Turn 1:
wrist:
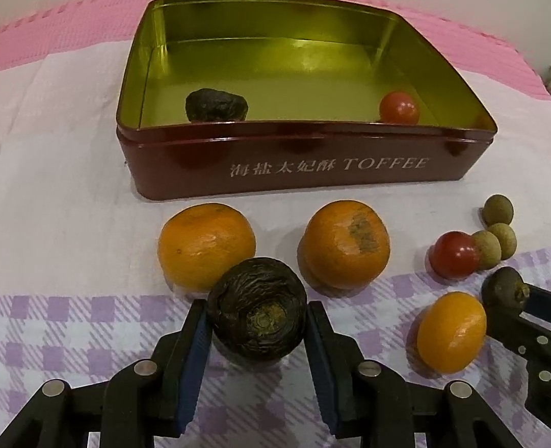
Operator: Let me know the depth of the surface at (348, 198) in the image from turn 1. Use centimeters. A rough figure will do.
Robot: 18 cm
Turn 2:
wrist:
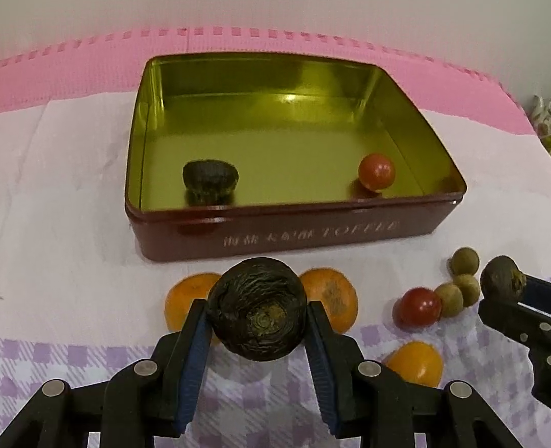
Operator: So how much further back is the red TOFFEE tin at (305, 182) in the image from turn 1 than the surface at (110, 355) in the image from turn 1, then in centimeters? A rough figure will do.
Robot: 5 cm
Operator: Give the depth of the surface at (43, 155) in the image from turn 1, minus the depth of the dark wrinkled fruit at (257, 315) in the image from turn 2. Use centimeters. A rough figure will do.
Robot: 6 cm
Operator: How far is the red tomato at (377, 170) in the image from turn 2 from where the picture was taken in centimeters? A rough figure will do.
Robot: 23 cm
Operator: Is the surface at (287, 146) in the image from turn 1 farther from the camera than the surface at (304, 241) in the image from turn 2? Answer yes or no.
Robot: No
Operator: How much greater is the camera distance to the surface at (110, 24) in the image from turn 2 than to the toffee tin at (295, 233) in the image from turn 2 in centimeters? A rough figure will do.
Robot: 14 cm
